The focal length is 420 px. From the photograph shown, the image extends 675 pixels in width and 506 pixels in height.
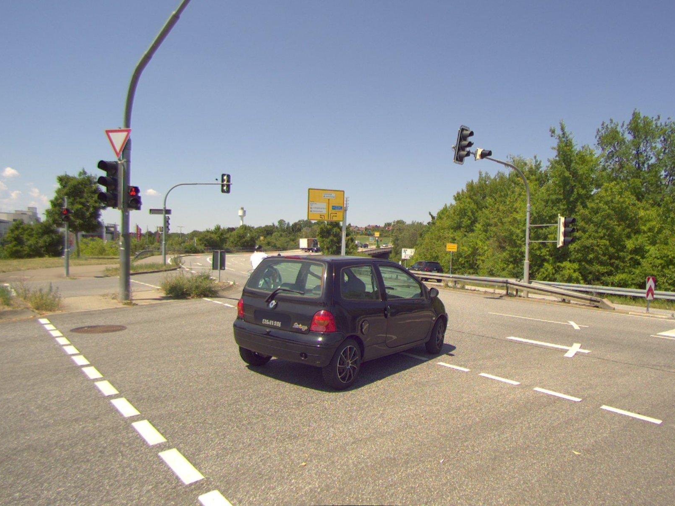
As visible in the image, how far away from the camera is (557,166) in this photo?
2437 centimetres

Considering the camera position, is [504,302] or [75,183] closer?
[504,302]

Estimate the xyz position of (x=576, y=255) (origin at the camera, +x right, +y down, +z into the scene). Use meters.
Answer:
(14.75, 0.15, 24.87)

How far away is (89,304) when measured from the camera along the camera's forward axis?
9.87 metres

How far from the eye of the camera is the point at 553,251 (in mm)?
25261

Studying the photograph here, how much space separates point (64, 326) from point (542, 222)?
25.9 meters

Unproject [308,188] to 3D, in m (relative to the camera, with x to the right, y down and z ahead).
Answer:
(-3.27, -7.05, 47.62)

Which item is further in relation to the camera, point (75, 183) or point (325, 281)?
point (75, 183)

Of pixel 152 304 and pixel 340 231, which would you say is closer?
pixel 152 304

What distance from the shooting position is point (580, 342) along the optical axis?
7.35 metres

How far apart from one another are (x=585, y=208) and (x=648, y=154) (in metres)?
7.95

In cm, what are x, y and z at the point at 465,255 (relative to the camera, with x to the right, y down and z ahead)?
(1145, 25, 3642)

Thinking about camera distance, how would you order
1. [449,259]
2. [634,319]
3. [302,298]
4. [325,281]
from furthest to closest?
[449,259], [634,319], [325,281], [302,298]

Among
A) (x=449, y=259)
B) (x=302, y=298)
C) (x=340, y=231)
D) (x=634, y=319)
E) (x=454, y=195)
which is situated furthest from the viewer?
(x=340, y=231)

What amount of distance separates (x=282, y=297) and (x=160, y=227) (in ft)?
94.5

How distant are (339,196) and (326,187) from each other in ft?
5.89

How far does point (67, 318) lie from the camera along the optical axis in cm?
822

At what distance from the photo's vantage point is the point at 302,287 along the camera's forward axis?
411 cm

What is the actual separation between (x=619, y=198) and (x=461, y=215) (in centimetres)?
1971

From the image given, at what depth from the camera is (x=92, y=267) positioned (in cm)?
2194

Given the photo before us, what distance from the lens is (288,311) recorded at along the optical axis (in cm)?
405

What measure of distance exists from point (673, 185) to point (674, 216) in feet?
7.64

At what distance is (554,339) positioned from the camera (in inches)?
298
